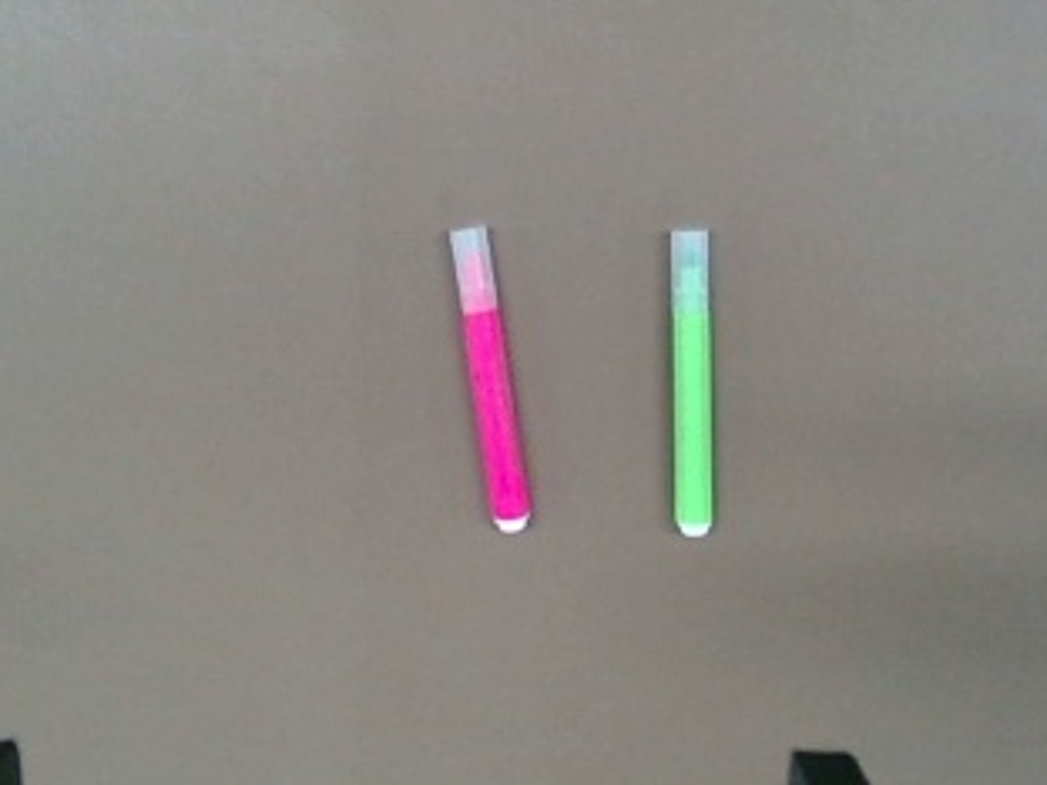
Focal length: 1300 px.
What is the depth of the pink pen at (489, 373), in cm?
56.4
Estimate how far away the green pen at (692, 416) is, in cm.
55.7
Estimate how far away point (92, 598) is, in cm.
58.0
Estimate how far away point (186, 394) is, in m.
0.566
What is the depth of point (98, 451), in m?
0.570
